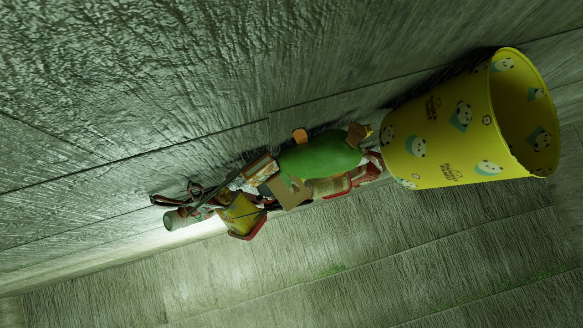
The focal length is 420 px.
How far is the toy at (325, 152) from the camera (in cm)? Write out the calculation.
Edges: (282, 180), (381, 158)
Real size: about 22.0 cm
Size in pixels = sqrt((381 - 282)^2 + (180 - 158)^2) = 101 px
Depth = focal length * real size / size in pixels = 420 * 22.0 / 101 = 91.5 cm
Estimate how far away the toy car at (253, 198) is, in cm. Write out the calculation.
Edges: (236, 190), (264, 204)
Real size: about 9.7 cm
Size in pixels = sqrt((264 - 236)^2 + (204 - 190)^2) = 31 px
Depth = focal length * real size / size in pixels = 420 * 9.7 / 31 = 131.4 cm
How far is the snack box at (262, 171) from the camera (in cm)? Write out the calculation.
Edges: (246, 181), (274, 159)
Real size: about 8.2 cm
Size in pixels = sqrt((274 - 246)^2 + (181 - 159)^2) = 36 px
Depth = focal length * real size / size in pixels = 420 * 8.2 / 36 = 95.7 cm
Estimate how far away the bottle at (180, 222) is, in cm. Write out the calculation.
Edges: (164, 227), (213, 210)
Real size: about 16.8 cm
Size in pixels = sqrt((213 - 164)^2 + (227 - 210)^2) = 52 px
Depth = focal length * real size / size in pixels = 420 * 16.8 / 52 = 135.7 cm
